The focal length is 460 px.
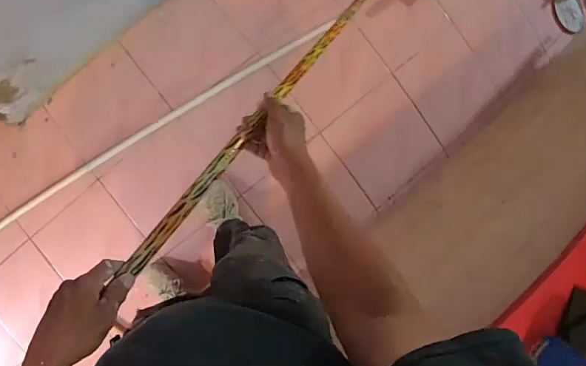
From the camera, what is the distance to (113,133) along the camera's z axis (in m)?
1.240

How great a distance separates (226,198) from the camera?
127.9 cm

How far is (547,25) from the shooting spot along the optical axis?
145.8cm

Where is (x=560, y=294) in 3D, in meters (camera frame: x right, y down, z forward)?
(0.421, 0.172, 0.607)

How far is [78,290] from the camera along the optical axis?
1.380ft

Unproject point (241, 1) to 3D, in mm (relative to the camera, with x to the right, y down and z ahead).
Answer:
(-139, -522, 1238)

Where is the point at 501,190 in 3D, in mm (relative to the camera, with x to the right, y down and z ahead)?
(491, 20, 991)

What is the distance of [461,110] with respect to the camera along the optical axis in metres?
1.418

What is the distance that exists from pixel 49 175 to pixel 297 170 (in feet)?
3.210

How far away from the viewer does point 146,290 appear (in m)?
1.215

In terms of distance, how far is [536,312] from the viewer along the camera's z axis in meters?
0.602

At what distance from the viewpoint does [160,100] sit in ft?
4.055

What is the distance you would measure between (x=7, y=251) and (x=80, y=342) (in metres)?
1.058

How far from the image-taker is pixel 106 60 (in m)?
1.198
